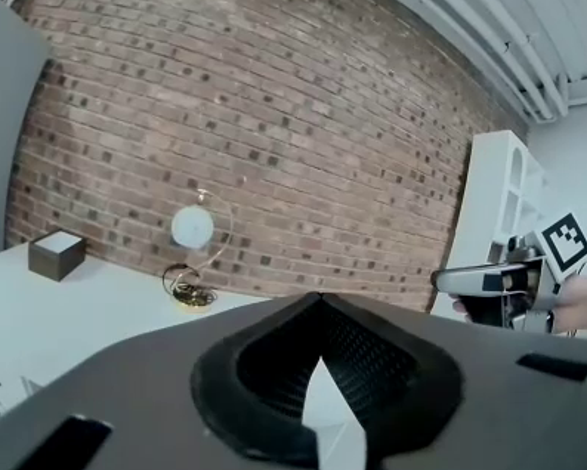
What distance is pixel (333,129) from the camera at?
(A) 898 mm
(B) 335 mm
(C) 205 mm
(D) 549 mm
A

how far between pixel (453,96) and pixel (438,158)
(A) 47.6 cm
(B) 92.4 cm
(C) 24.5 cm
A

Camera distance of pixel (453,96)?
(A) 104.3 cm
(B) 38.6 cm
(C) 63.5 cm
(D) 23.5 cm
A

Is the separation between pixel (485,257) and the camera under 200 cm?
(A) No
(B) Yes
B

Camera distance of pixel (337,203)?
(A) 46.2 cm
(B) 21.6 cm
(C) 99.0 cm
C

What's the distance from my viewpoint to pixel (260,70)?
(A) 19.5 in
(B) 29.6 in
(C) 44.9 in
B

